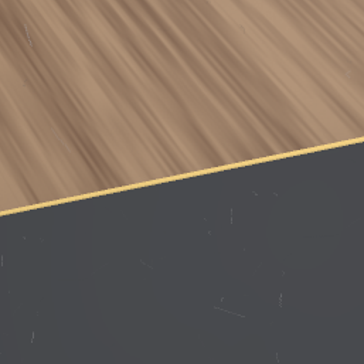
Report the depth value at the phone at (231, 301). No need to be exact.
14cm
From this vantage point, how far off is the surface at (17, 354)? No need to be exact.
15cm
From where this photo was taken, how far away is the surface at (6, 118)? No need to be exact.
18cm
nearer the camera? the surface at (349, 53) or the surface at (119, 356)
the surface at (119, 356)
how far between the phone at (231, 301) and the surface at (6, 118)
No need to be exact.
10cm
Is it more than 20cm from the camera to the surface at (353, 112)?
no
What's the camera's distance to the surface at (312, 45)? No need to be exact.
17cm
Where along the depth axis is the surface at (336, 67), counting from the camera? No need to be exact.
17cm
